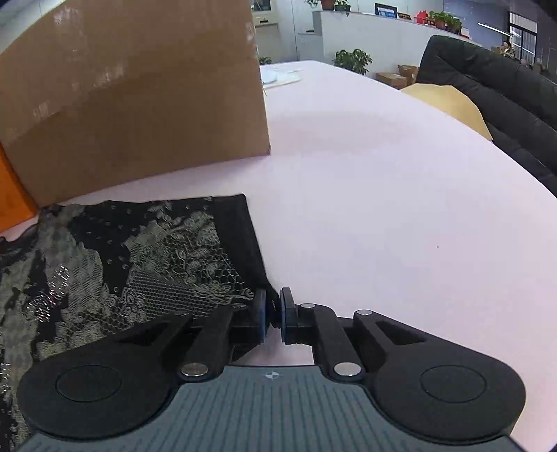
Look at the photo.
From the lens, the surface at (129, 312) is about 0.176 m away.
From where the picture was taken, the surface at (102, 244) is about 0.231 m away.
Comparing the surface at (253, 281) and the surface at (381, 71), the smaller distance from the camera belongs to the surface at (253, 281).
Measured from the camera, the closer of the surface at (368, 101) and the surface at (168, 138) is the surface at (168, 138).
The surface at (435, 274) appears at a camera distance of 0.175 m.
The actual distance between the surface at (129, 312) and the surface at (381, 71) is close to 3.619 m.
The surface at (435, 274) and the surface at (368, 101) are 0.422 m apart.
